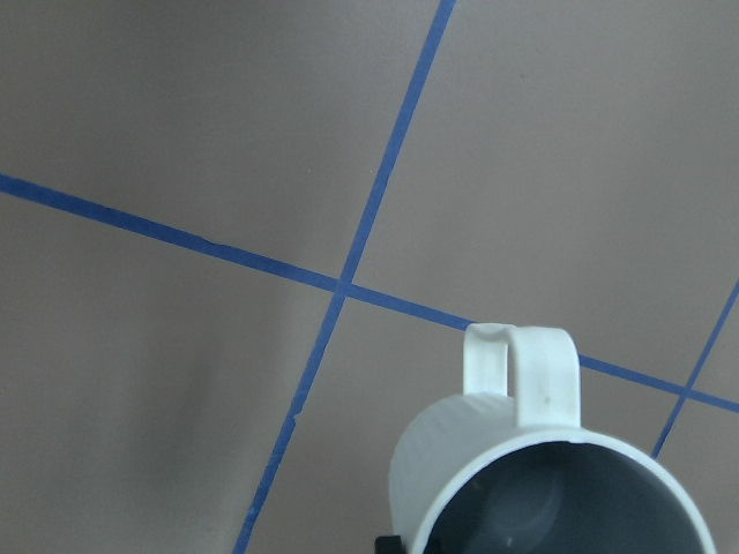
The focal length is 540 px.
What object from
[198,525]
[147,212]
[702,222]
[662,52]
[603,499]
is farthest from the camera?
[702,222]

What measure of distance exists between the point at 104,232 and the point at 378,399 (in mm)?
227

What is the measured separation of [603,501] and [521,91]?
0.294 metres

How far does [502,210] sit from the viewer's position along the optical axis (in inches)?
16.14

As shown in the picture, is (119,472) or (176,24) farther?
(119,472)

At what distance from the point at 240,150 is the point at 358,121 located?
0.079 meters

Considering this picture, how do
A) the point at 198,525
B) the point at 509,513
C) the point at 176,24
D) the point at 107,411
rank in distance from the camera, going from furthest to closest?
1. the point at 198,525
2. the point at 107,411
3. the point at 176,24
4. the point at 509,513

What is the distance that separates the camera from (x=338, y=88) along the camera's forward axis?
34.3 cm

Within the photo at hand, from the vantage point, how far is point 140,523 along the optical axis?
37.8cm

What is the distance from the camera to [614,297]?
474 mm

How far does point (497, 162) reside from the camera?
0.396m

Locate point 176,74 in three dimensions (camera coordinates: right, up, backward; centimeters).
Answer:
(-11.2, 11.9, -30.9)

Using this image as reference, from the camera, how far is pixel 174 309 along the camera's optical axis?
346mm

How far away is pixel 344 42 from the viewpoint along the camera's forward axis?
0.336m

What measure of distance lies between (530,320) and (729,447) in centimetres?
34.1

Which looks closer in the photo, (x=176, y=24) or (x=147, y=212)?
(x=176, y=24)

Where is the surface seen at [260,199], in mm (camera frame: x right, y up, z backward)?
(-70, 52, -345)

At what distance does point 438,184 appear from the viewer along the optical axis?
38.5 centimetres

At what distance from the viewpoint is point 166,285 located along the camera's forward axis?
34.0 cm

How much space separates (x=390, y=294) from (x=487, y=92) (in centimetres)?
15.9

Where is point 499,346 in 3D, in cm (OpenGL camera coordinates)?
(4.8, -2.5, -19.8)

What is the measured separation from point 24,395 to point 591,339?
437 millimetres

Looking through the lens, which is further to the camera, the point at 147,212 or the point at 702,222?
the point at 702,222
